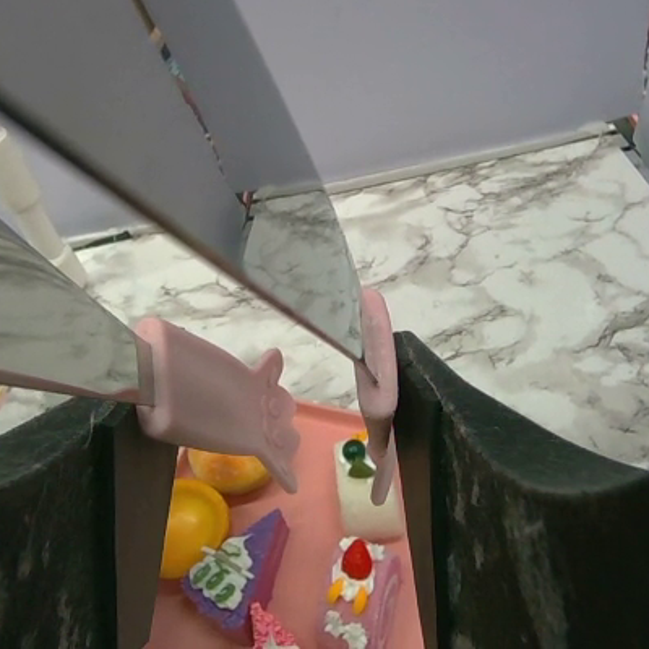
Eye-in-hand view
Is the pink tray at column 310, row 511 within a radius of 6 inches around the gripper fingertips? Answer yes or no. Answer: no
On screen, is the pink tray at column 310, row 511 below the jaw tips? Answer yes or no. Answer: yes
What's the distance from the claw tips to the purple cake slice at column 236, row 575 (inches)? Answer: ~10.8 inches
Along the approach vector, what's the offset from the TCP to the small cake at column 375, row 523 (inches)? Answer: ~1.7 inches
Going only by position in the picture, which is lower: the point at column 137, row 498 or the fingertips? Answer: the point at column 137, row 498
